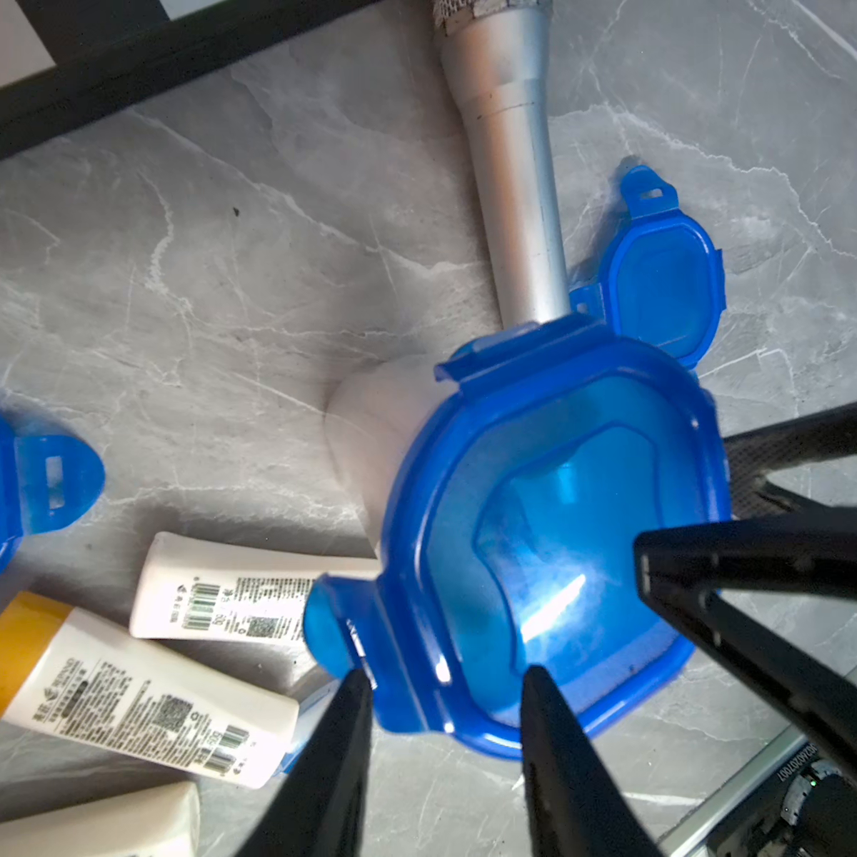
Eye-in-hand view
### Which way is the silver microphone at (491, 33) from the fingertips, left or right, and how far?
right: 1.6cm

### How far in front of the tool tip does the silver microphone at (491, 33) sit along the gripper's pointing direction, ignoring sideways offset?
16.4cm

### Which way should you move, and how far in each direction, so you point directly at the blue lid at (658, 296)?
right: 11.6cm, then up: 2.6cm

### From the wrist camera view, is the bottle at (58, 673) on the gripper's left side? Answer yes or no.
yes

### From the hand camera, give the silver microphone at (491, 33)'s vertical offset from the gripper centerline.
up: 12.9cm

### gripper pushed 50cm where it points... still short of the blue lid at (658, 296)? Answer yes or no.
no

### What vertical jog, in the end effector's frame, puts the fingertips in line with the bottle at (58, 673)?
down: 6.6cm

